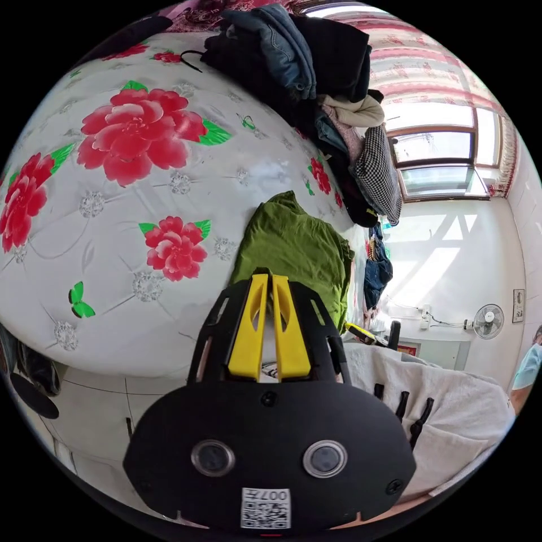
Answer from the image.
Calculate the distance from the surface at [187, 343] to the surface at [174, 224]. [mm] Roughly is fine. Digits only. 154
Calculate the distance from the surface at [153, 265] to the surface at [199, 319]. [mm] Roughly is fine. Digits only. 91
Calculate the distance from the surface at [320, 356] to the surface at [261, 225]. [mm] Roughly is fine. Digits only. 245
What depth does the camera see the surface at [174, 224] at in mm? Roughly is fine. Digits only. 174
Give me the depth of the surface at [261, 225]. [mm] Roughly is fine. Digits only. 272
I'd like the distance from the camera to the surface at [183, 370]. [mm] Roughly is fine. Digits only. 168
Tell me how far into the scene the surface at [187, 343] sits, measured from the camera. [mm] Roughly is fine. Digits only. 178
What's the camera's distance to the surface at [199, 319] in mm? Roughly is fine. Digits only. 195
